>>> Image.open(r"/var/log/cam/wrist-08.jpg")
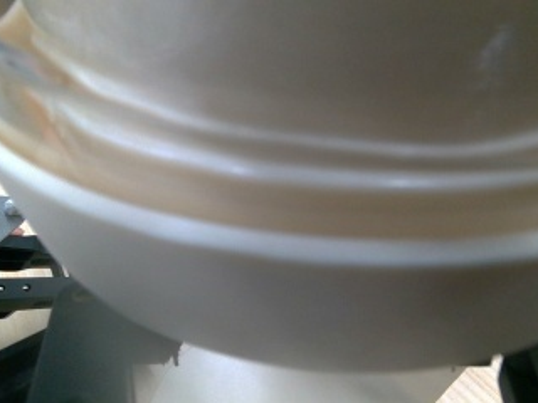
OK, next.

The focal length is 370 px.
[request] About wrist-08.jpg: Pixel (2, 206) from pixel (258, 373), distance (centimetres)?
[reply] 14.4
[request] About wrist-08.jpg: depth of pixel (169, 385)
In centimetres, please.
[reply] 18.5
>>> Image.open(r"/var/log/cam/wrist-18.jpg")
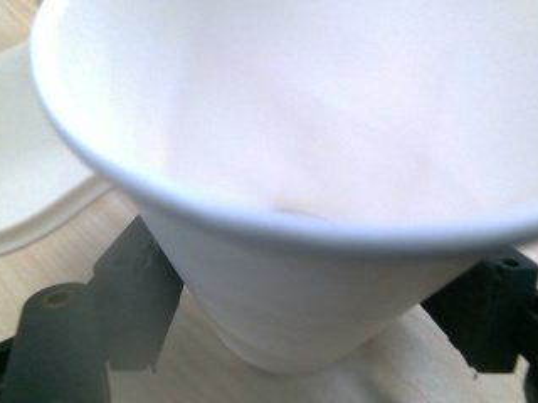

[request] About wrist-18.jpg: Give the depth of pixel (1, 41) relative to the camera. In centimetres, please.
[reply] 20.6
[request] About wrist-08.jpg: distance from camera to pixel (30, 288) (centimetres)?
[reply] 16.8
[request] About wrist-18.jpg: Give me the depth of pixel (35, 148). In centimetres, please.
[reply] 14.7
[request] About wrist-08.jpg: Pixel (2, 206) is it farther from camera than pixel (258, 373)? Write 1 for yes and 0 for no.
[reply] 0
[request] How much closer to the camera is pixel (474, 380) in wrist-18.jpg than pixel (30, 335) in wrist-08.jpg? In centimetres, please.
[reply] 10.2
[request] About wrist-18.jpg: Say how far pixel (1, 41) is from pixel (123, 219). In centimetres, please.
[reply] 15.7
